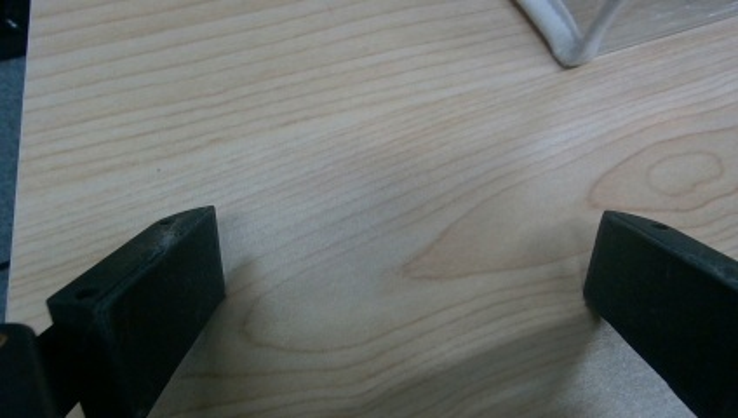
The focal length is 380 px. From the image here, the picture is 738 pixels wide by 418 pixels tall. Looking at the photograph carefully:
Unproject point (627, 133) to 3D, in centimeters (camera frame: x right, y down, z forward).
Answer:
(8.3, -2.5, 12.1)

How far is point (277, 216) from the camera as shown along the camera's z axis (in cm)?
10.9

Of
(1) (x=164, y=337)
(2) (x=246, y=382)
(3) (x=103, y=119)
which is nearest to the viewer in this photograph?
(1) (x=164, y=337)

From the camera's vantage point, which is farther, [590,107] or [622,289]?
[590,107]

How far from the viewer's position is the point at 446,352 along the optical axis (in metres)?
0.09

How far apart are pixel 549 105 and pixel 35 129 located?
168 mm

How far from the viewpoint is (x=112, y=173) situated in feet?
0.38

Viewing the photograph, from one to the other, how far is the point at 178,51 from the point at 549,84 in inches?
5.15

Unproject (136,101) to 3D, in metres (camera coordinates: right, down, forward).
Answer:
(-0.078, -0.036, 0.125)

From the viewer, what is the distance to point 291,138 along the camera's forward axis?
120 millimetres

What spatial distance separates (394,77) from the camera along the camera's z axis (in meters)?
0.13

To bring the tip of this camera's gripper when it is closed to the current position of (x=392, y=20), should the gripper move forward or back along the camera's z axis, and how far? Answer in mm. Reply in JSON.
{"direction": "forward", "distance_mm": 27}

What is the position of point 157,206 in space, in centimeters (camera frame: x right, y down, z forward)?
(-6.2, -0.1, 11.0)

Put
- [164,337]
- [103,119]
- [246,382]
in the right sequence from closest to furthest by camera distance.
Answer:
[164,337]
[246,382]
[103,119]

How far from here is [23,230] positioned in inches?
4.24

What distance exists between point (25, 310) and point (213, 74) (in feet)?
0.29

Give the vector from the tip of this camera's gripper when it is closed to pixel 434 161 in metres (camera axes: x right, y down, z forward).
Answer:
(0.010, -0.022, 0.003)

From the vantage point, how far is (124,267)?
0.06 meters

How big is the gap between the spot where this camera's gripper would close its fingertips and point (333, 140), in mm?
36

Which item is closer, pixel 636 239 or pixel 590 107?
pixel 636 239

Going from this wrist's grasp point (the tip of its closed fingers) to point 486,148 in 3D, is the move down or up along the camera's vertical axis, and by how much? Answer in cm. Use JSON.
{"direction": "up", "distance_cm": 2.6}

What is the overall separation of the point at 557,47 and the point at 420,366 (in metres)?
0.12

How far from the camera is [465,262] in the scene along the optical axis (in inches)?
4.07

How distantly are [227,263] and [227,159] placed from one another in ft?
0.11

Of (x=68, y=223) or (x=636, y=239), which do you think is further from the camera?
(x=68, y=223)

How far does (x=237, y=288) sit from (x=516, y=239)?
78mm

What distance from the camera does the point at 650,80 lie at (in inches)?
5.11
